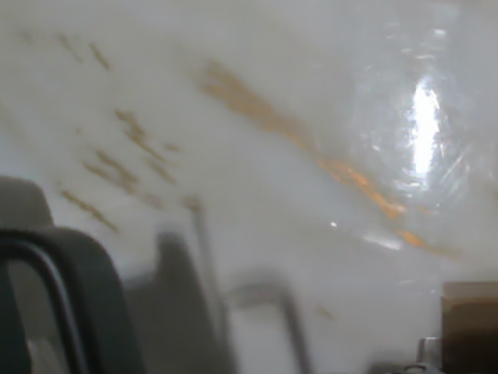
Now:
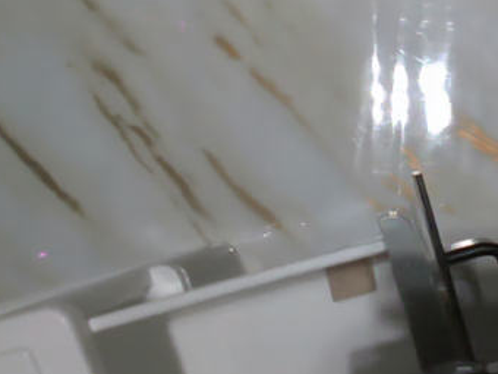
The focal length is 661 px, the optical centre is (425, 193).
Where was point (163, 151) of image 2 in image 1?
out of view
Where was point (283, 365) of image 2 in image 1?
out of view
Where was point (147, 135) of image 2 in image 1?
out of view
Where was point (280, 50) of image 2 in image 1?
out of view
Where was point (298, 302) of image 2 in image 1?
out of view
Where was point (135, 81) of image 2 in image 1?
out of view
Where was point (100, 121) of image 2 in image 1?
out of view
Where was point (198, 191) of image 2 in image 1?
out of view
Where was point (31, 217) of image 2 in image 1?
out of view
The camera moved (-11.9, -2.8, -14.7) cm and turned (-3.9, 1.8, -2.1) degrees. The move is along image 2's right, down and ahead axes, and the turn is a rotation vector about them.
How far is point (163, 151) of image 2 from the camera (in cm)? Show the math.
Same point in image 1: out of view, so can't triangulate
Depth ≈ 41.5 cm
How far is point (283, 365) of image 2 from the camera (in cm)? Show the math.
Same point in image 1: out of view, so can't triangulate
Depth ≈ 31.3 cm
